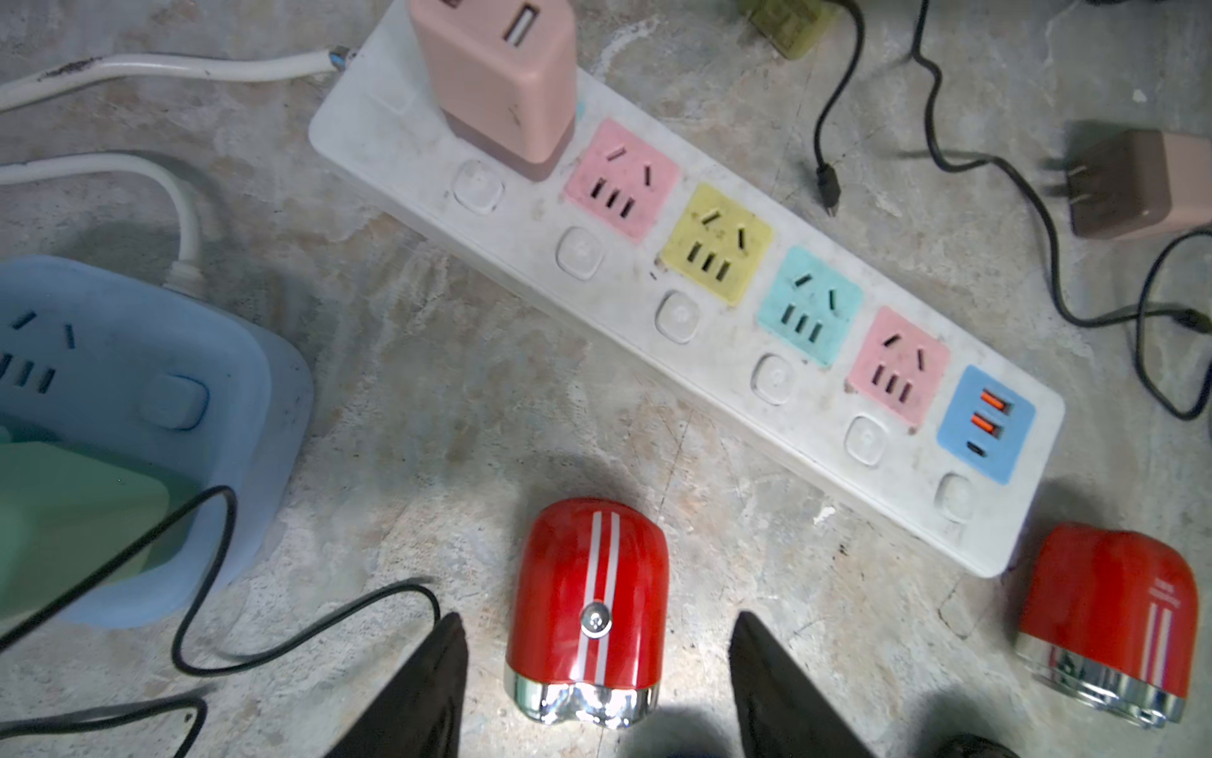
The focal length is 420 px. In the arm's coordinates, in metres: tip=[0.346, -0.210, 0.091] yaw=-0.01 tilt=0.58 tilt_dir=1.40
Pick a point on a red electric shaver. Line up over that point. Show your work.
Red electric shaver: at (591, 609)
Spot straight below the gripper: (583, 559)
Error right in the picture ≈ 0.003 m
Error up in the picture ≈ -0.016 m
Picture right, in the arm's axes = (cos(yaw), sin(yaw)) = (cos(-0.01), sin(-0.01)) = (1.000, -0.010)
Picture up, in the arm's axes = (-sin(yaw), cos(yaw)) = (0.010, 1.000)
Move = error right · picture right + error up · picture up = 0.003 · (1.000, -0.010) + (-0.016) · (0.010, 1.000) = (0.003, -0.016) m
Goal = tip + move = (0.346, -0.210) + (0.003, -0.016) = (0.349, -0.226) m
Length of the move = √(0.003² + (-0.016)²) = 0.016 m
Already lined up (within 0.02 m)? 0.016 < 0.02, so yes
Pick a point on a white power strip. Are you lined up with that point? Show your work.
White power strip: at (655, 367)
Spot straight below the gripper: (583, 559)
Error right in the picture ≈ 0.027 m
Error up in the picture ≈ 0.062 m
Picture right, in the arm's axes = (cos(yaw), sin(yaw)) = (cos(-0.01), sin(-0.01)) = (1.000, -0.010)
Picture up, in the arm's axes = (-sin(yaw), cos(yaw)) = (0.010, 1.000)
Move = error right · picture right + error up · picture up = 0.027 · (1.000, -0.010) + 0.062 · (0.010, 1.000) = (0.028, 0.062) m
Goal = tip + move = (0.346, -0.210) + (0.028, 0.062) = (0.374, -0.148) m
Length of the move = √(0.028² + 0.062²) = 0.068 m
Lined up (within 0.02 m)? 0.068 ≥ 0.02, so no
